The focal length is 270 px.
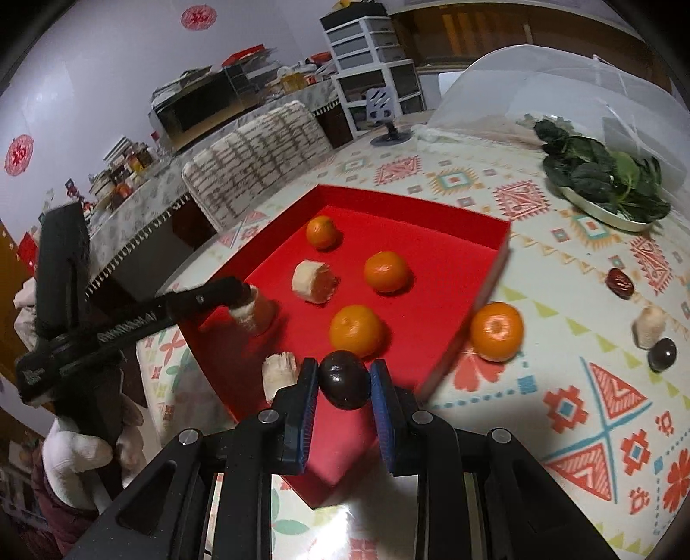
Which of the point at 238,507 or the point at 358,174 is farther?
the point at 358,174

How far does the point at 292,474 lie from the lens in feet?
0.22

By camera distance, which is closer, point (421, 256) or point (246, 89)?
point (421, 256)

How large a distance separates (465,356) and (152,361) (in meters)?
0.34

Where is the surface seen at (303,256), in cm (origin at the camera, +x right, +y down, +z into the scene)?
(-4.0, -4.4, 27.9)

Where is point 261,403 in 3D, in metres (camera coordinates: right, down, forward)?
(-0.060, 0.081, 0.183)

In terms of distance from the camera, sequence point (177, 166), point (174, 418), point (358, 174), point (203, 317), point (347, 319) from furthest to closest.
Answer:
point (177, 166)
point (358, 174)
point (203, 317)
point (174, 418)
point (347, 319)

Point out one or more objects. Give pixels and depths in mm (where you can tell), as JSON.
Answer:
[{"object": "red tray", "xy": [431, 223], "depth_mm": 235}, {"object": "mesh food cover", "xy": [560, 86]}, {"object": "dark round plum", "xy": [344, 378], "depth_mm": 108}, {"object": "red date", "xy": [619, 282]}]

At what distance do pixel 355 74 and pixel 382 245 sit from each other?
1422 mm

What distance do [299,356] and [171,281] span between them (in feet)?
0.99

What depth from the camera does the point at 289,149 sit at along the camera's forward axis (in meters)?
0.61

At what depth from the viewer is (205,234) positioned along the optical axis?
1410mm

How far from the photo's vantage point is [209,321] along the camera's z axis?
0.27 metres

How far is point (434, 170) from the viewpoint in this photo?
32.2 cm

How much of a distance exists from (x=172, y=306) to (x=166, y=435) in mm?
162

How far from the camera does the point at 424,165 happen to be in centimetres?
34.1

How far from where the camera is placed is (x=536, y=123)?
0.21 m

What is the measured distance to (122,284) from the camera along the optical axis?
3.700 ft
